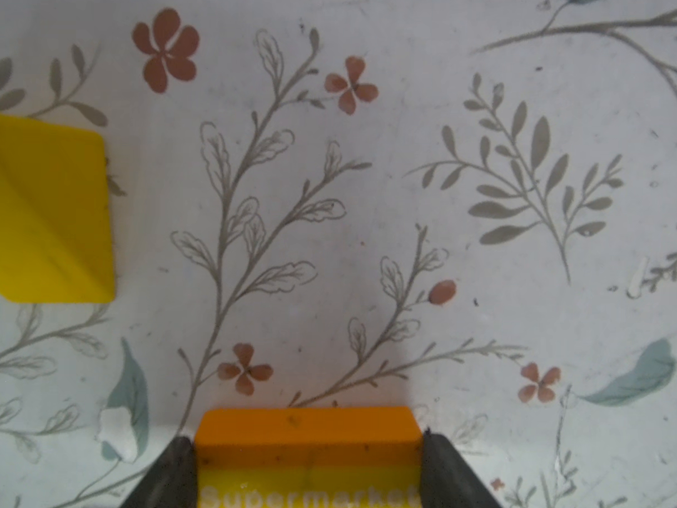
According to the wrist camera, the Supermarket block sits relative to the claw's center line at 0.002 metres down.
